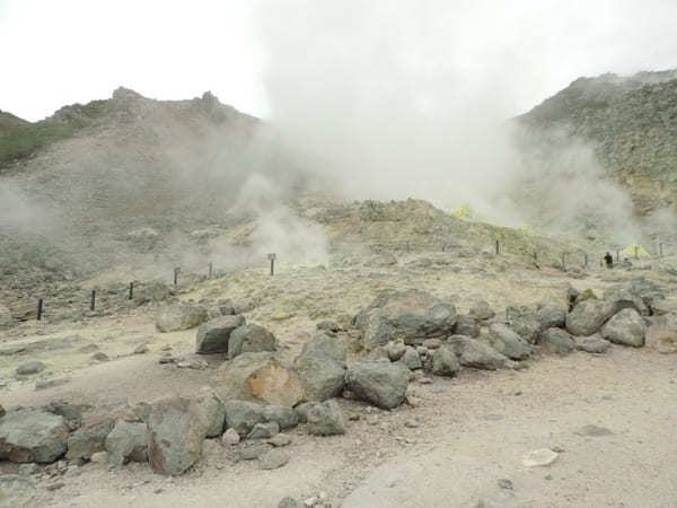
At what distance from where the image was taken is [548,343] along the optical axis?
21.2 feet

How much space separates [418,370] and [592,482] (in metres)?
3.00

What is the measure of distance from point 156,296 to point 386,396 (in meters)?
11.0

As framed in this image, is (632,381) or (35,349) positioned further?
(35,349)

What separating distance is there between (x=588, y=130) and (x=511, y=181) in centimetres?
1299

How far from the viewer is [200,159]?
47125 millimetres

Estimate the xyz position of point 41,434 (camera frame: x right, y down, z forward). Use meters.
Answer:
(-2.59, 1.57, 3.52)

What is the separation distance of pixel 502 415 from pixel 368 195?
35125mm

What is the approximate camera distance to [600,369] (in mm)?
5539

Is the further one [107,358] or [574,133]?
[574,133]

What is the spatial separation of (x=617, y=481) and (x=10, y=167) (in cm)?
4546

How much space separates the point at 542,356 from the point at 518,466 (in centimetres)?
375

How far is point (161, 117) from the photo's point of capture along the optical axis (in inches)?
2064

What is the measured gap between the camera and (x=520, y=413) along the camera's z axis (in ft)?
13.6

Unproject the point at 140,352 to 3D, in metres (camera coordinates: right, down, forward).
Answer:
(-3.46, 1.72, 7.05)

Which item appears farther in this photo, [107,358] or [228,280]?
[228,280]

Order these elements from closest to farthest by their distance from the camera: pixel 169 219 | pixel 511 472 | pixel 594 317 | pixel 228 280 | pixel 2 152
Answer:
pixel 511 472 → pixel 594 317 → pixel 228 280 → pixel 169 219 → pixel 2 152

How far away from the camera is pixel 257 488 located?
294 centimetres

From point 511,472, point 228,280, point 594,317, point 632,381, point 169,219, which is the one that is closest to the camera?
point 511,472

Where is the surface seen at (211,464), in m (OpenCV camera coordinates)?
(-1.05, 1.73, 3.33)

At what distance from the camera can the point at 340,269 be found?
1501 cm

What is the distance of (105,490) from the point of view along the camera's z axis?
302cm

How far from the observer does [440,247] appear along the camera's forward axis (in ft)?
67.1
